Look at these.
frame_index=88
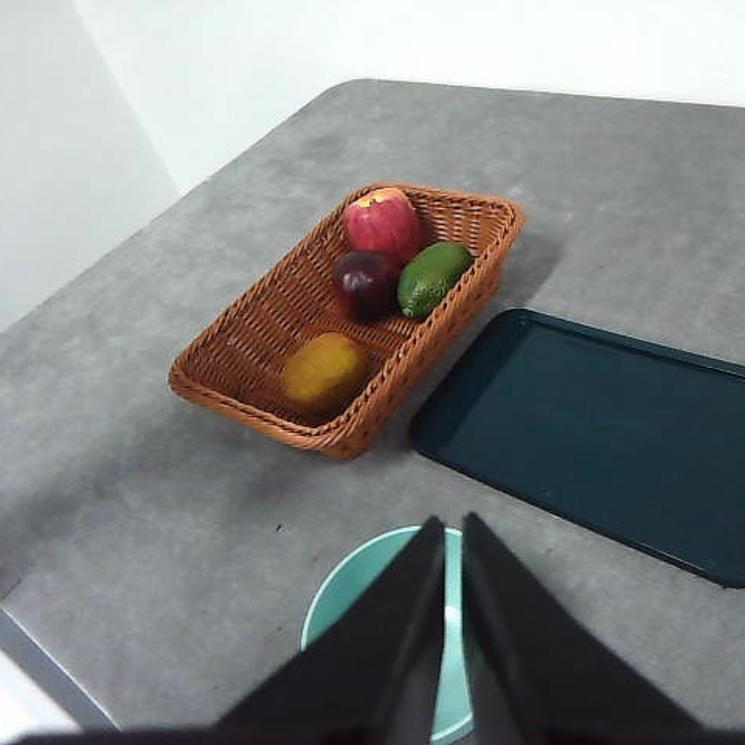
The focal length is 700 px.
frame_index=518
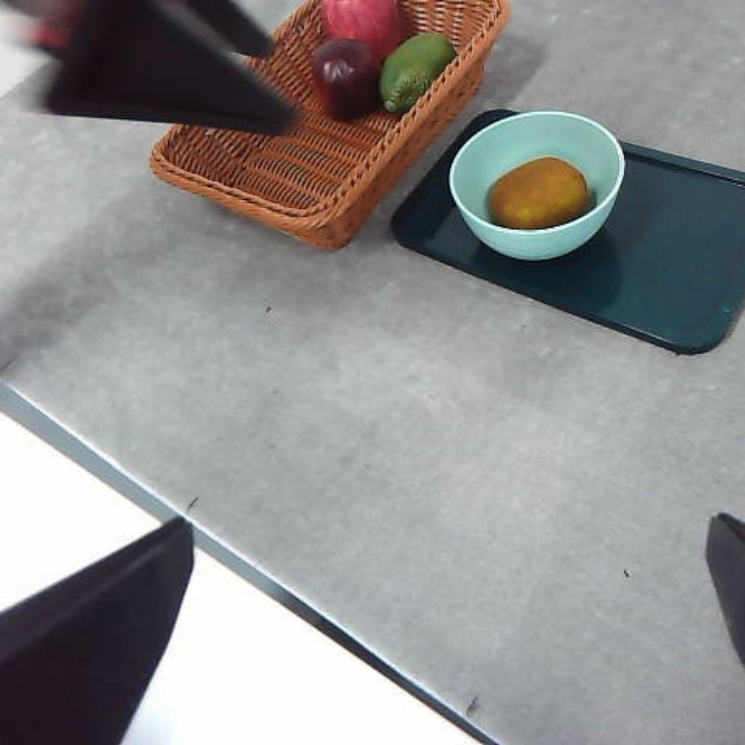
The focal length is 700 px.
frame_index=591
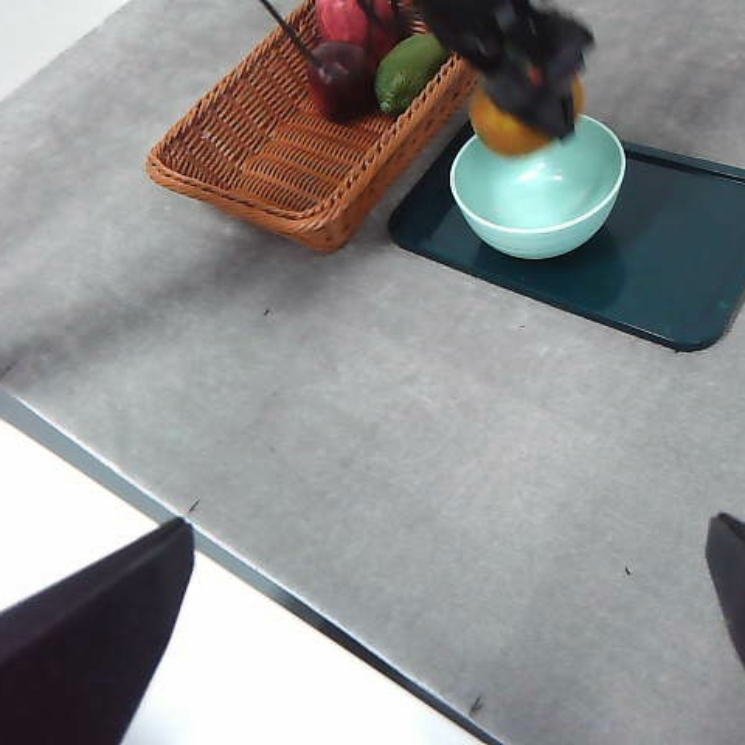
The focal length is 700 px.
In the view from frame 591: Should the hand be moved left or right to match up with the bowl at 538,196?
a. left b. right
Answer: b
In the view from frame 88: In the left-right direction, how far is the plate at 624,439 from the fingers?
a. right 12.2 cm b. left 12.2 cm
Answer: a
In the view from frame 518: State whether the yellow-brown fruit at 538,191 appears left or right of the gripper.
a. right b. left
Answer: a
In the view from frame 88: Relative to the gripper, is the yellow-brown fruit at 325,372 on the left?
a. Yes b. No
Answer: a
